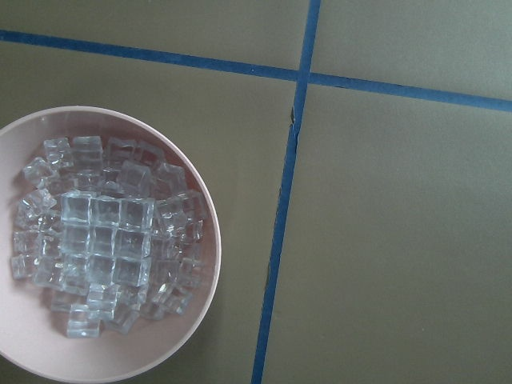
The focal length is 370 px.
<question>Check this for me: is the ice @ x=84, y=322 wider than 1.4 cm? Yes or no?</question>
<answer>Yes</answer>
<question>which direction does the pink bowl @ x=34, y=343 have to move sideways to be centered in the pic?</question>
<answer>Right</answer>
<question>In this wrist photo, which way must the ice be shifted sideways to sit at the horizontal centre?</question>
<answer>Right</answer>
